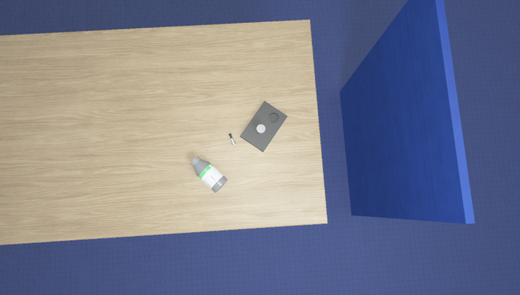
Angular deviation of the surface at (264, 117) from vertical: 90 deg
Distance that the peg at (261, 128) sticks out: 3.6 cm
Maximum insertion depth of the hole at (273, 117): 0.9 cm
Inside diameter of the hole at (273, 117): 2.9 cm
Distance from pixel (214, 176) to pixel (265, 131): 18.7 cm
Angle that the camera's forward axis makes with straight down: 9 deg
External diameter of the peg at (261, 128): 2.3 cm
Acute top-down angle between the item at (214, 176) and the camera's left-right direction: 43 deg
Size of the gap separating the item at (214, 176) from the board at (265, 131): 10.9 cm
